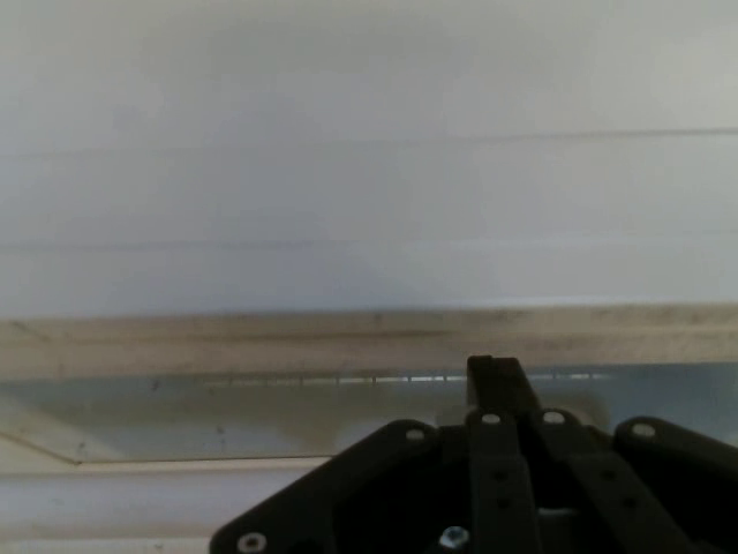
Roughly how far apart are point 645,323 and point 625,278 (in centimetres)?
1.7

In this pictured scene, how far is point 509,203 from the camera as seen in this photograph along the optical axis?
0.219 metres

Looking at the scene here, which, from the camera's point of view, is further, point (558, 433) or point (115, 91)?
point (115, 91)

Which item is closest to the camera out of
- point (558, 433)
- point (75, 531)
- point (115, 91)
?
point (558, 433)

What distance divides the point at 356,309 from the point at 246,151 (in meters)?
0.068

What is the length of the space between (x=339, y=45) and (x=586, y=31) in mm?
86

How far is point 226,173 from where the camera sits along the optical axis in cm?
22.7

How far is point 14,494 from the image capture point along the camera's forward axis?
200mm

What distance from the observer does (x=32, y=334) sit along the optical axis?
0.692 ft

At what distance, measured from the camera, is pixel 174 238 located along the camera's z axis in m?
0.215

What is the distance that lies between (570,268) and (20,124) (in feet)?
0.608

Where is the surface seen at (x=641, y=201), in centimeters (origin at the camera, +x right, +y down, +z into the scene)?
(8.4, -2.3, 21.8)

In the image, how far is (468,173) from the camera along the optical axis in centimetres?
22.4

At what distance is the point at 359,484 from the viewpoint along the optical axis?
117 mm

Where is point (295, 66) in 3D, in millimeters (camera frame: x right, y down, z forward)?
(-26, -73, 244)

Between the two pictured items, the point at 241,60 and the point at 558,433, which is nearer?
the point at 558,433

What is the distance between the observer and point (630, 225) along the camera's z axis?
0.215 m

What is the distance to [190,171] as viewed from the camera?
0.747 feet

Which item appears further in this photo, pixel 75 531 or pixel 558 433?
pixel 75 531

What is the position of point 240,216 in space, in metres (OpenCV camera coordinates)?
(-0.041, -0.019, 0.219)

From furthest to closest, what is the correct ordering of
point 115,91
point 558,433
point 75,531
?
point 115,91 > point 75,531 > point 558,433

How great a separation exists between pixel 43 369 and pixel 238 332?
6.9cm
